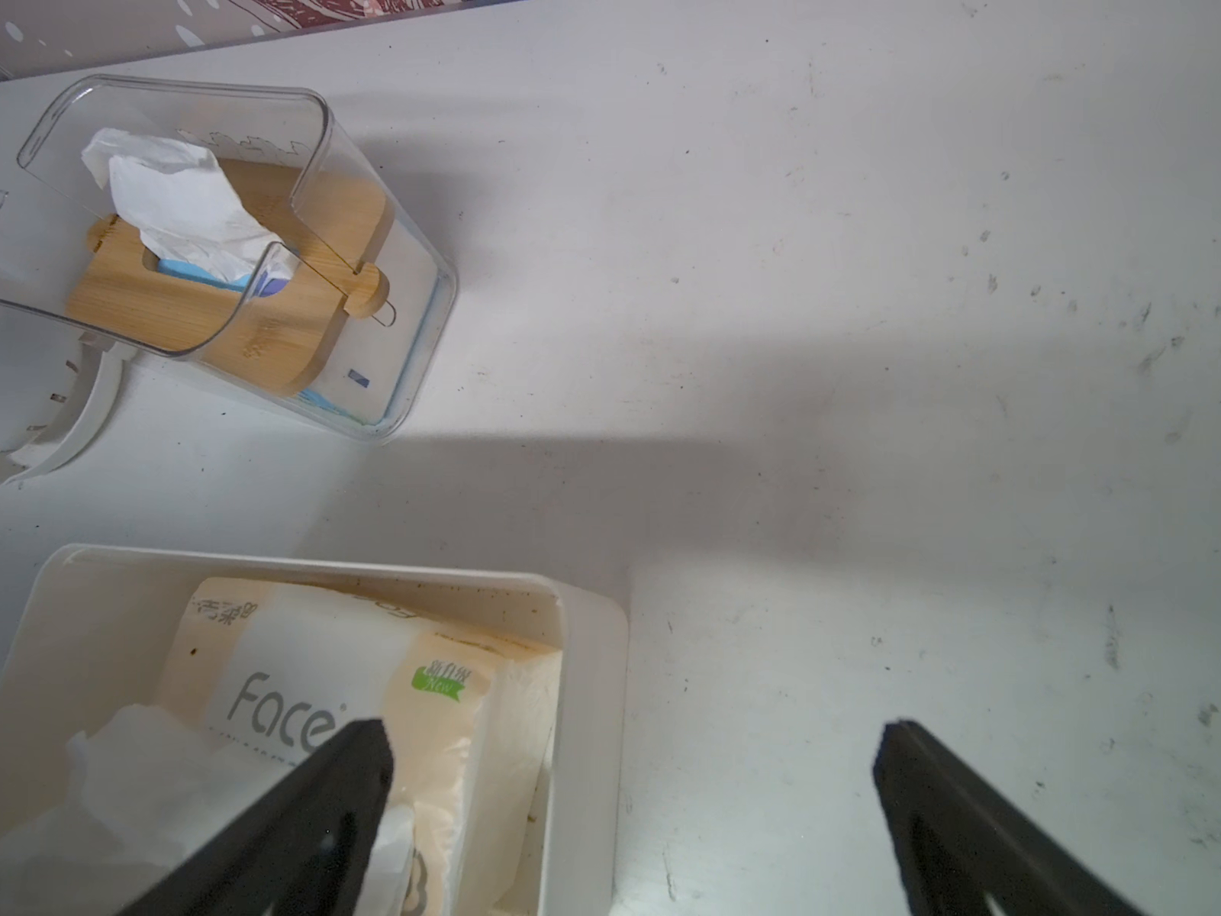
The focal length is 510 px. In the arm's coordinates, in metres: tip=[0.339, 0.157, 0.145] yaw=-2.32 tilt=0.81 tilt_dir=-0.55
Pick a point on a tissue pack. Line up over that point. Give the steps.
Tissue pack: pixel (304, 682)
Spot straight below the gripper: (692, 685)
Error right in the picture: about -0.129 m
Error up in the picture: about 0.003 m
Picture right, in the arm's axes = (cos(yaw), sin(yaw)) = (cos(-2.32), sin(-2.32)) = (-0.681, -0.732)
Picture up, in the arm's axes = (-sin(yaw), cos(yaw)) = (0.732, -0.681)
Move = error right * picture right + error up * picture up = -0.129 * (-0.681, -0.732) + 0.003 * (0.732, -0.681) = (0.090, 0.092) m
Goal = tip + move = (0.339, 0.157) + (0.090, 0.092) = (0.429, 0.249) m
Distance to move = sqrt(0.090^2 + 0.092^2) = 0.129 m
Lined up to begin with (within 0.02 m)? 0.129 >= 0.02, so no
